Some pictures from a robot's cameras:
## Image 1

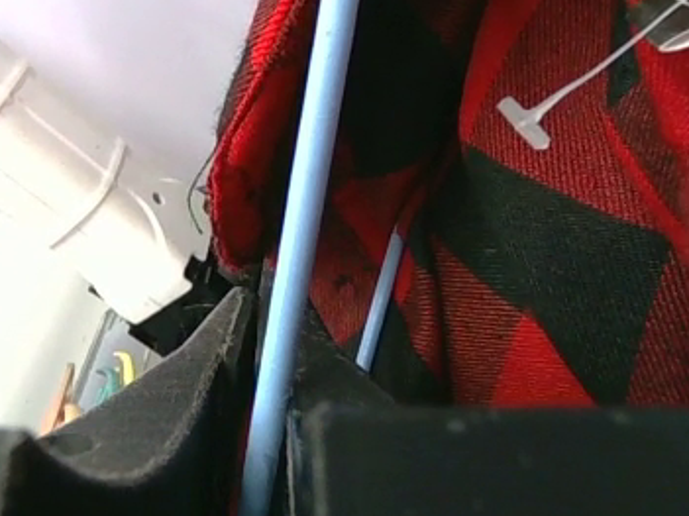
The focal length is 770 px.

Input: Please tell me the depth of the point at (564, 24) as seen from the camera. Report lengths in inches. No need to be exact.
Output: 7 in.
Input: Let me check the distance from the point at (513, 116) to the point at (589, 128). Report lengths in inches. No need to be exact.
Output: 1 in.
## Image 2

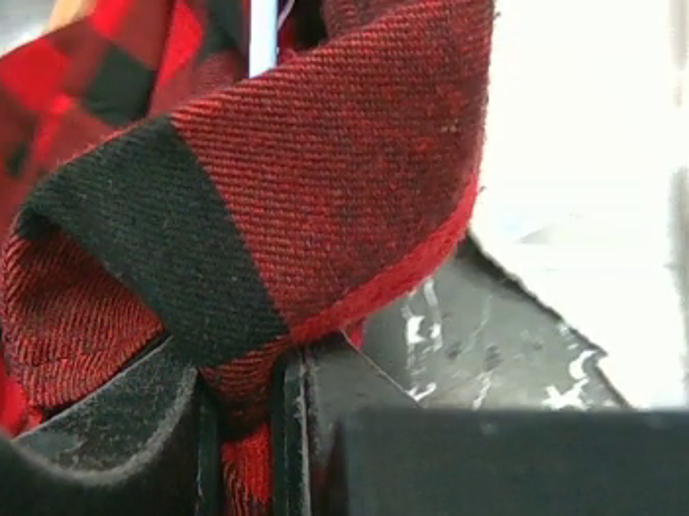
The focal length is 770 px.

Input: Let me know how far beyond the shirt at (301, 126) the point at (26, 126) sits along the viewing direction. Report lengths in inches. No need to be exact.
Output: 12 in.
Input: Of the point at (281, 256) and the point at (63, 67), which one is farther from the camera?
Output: The point at (63, 67).
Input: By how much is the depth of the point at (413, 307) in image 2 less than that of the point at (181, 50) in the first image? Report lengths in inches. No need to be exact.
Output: 9 in.
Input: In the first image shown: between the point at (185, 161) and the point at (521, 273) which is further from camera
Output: The point at (185, 161).
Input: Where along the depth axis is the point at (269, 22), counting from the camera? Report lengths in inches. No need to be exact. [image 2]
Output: 5 in.
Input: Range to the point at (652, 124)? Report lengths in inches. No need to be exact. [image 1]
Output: 6 in.
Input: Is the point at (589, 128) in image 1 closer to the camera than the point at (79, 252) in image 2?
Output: No.
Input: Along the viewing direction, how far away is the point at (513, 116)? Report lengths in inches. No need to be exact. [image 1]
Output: 8 in.
